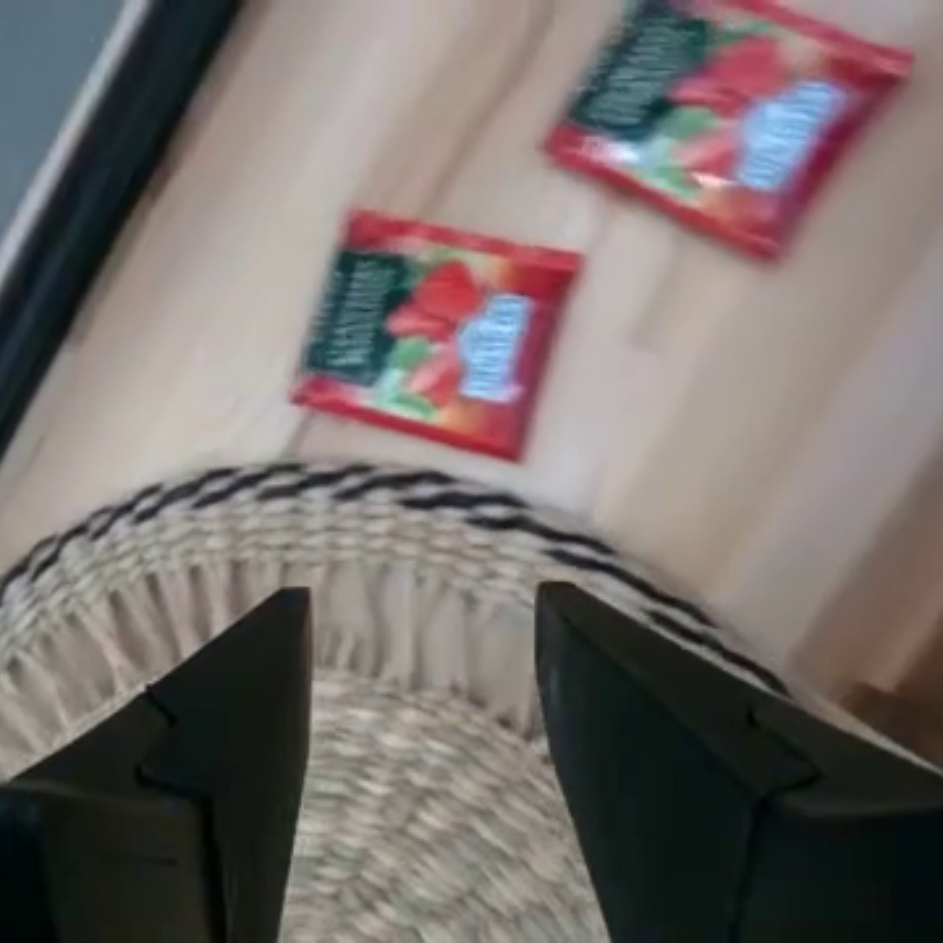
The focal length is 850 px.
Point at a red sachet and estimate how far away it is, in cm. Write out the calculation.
Location: (732, 92)
Endpoints: (605, 47), (840, 157)
Apparent size = √((840 - 605)² + (157 - 47)²) = 259 px
Real size ≈ 7.2 cm
Depth = focal length · real size / apparent size = 850 · 7.2 / 259 = 23.6 cm
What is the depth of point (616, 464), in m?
0.242
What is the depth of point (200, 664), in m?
0.081
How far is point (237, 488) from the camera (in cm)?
27.4
